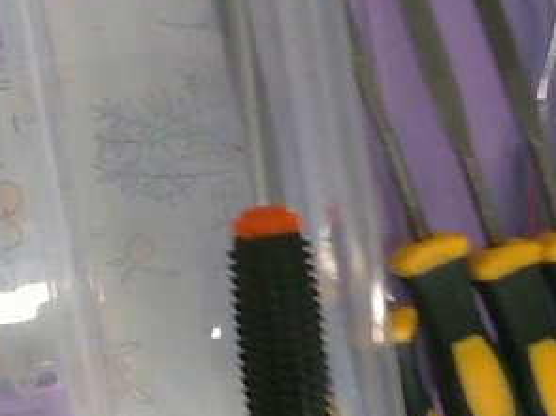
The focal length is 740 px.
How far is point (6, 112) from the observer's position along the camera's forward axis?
8.49 inches

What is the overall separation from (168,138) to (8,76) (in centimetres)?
4.9

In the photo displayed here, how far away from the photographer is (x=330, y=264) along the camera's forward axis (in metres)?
0.151

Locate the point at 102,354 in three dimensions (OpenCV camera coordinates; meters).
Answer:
(-0.053, 0.044, 0.222)

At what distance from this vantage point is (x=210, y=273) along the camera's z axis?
22.9 cm

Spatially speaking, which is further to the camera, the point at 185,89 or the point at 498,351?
the point at 185,89

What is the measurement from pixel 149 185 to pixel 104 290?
0.035 m

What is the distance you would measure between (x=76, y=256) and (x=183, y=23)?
0.256ft

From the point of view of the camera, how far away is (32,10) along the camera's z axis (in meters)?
0.217

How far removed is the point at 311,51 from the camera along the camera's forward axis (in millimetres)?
156

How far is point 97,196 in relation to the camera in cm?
22.1

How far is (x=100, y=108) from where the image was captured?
0.221m

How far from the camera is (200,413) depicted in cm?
22.9

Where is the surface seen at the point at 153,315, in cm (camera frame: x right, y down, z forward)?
(-3.8, 3.3, 22.5)

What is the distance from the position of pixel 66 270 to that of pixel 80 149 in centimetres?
3.6

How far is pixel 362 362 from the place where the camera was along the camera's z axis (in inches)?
5.83

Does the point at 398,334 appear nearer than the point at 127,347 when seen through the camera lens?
Yes

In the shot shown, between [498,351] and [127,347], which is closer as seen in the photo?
[498,351]

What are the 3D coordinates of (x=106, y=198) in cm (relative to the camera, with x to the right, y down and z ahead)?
(-5.2, -0.3, 22.2)

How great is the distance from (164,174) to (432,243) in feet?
0.328

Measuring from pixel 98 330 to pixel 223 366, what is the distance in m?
0.040
